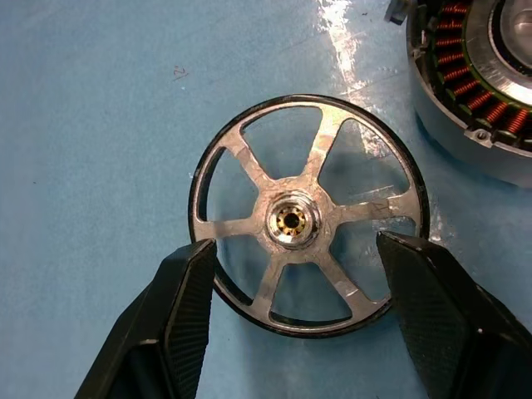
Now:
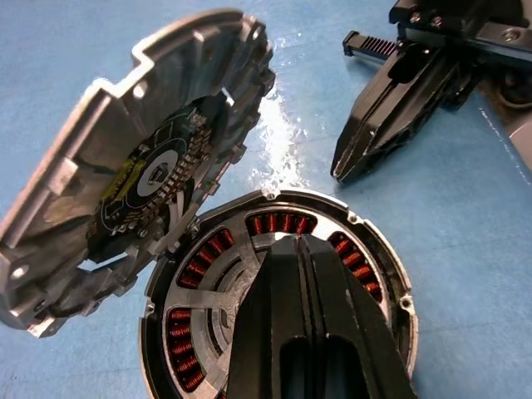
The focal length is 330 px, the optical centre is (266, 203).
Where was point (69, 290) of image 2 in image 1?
on the gripper
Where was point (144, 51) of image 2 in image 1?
moved
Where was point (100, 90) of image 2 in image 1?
moved
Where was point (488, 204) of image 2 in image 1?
out of view
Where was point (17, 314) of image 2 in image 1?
moved
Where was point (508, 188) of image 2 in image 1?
out of view
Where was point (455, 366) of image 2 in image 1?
out of view
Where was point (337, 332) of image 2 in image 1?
on the gripper
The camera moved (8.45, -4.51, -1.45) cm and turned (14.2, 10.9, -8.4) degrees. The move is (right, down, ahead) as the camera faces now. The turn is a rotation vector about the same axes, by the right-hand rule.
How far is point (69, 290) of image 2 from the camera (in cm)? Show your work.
Same point in image 1: it moves with the camera, so can't triangulate
Estimated depth ~ 7.7 cm
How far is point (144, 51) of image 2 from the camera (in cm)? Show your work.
Same point in image 1: it moved, so can't triangulate
Estimated depth ~ 5.8 cm
